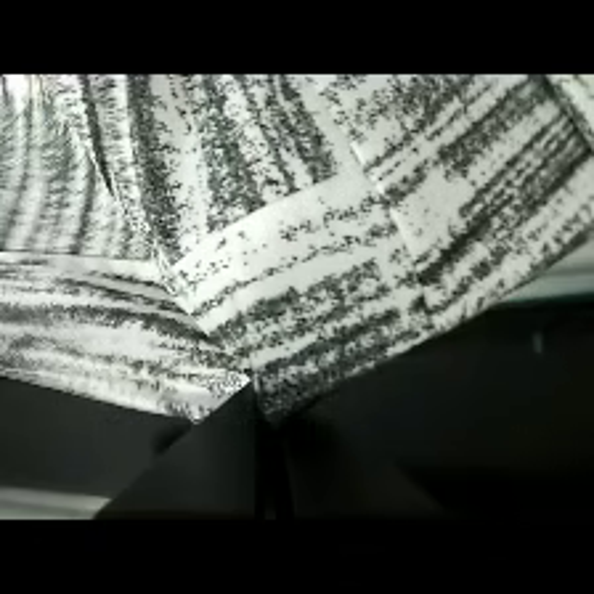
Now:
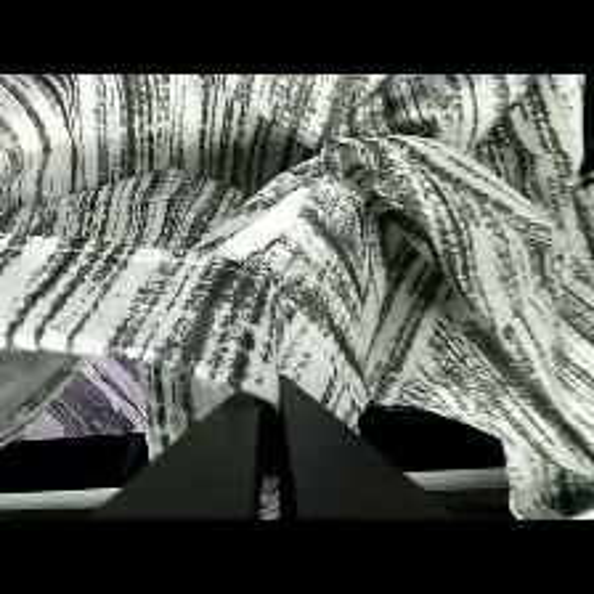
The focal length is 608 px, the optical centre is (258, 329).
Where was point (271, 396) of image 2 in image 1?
moved
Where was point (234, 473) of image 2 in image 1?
on the gripper
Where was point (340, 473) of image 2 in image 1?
on the gripper
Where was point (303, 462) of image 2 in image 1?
on the gripper
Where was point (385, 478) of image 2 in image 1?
on the gripper
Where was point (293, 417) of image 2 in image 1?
on the gripper
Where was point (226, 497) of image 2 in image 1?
on the gripper
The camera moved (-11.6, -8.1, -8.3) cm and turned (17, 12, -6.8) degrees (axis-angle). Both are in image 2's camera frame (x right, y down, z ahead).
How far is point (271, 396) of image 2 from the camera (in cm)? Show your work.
Match in image 1: it moved, so can't triangulate
Estimated depth ≈ 14.2 cm
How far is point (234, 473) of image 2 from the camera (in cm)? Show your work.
Match in image 1: it moves with the camera, so can't triangulate
Estimated depth ≈ 10.7 cm
